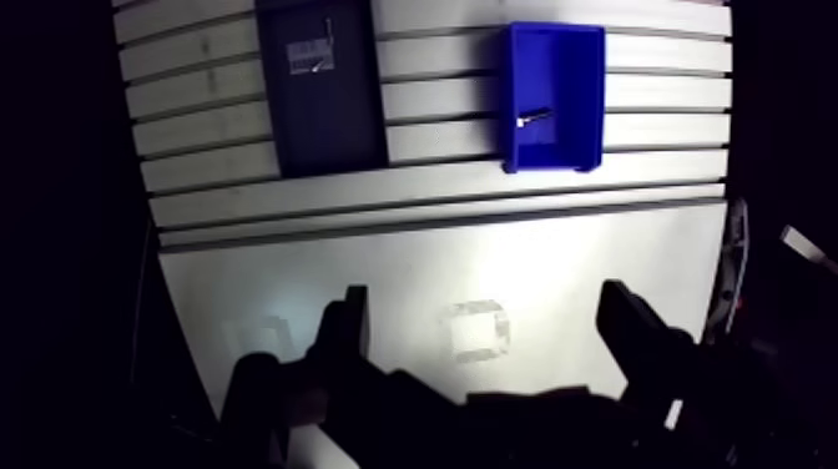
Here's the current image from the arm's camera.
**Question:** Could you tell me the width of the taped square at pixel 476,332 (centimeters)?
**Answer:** 8.5

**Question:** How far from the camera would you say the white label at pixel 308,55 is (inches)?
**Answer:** 19.7

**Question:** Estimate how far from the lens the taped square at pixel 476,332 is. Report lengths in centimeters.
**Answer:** 63.3

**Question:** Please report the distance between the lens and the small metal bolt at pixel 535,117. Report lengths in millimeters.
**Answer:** 528

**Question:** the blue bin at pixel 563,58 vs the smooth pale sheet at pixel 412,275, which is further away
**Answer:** smooth pale sheet

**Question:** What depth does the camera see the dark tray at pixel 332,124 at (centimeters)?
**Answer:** 53.3

